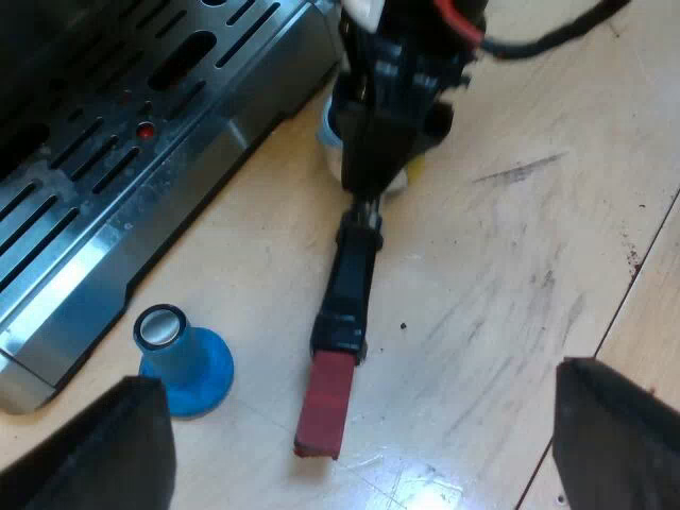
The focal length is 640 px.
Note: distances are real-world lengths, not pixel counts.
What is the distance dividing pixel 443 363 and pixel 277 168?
0.171m

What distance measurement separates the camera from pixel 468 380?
0.364 metres

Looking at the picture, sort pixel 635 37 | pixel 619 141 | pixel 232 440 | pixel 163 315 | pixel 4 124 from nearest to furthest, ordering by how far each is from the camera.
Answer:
pixel 163 315, pixel 232 440, pixel 4 124, pixel 619 141, pixel 635 37

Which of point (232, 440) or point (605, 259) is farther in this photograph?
point (605, 259)

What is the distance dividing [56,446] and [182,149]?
302 millimetres

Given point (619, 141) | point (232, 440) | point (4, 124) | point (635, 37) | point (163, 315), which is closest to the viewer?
point (163, 315)

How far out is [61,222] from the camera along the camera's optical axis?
34.4cm

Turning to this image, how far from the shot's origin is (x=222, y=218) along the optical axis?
41.3 cm

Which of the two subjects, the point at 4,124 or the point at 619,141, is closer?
the point at 4,124

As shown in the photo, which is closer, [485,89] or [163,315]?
[163,315]

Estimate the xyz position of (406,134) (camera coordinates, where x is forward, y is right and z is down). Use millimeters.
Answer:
(284, 25, -60)

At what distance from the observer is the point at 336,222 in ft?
1.354

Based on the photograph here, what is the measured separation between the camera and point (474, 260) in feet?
1.315

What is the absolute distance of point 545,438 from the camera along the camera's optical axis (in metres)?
0.349

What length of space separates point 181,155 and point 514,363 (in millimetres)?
225

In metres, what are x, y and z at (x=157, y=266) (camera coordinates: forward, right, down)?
(0.396, -0.117, -0.003)

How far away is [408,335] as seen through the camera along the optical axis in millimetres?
377

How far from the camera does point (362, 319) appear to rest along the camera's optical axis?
1.039 ft

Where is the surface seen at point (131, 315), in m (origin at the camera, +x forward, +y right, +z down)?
(0.380, -0.128, 0.026)

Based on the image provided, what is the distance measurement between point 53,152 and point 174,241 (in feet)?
0.276

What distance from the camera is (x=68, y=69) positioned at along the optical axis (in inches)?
15.57

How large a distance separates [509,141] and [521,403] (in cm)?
18.5

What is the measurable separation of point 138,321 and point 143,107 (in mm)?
146
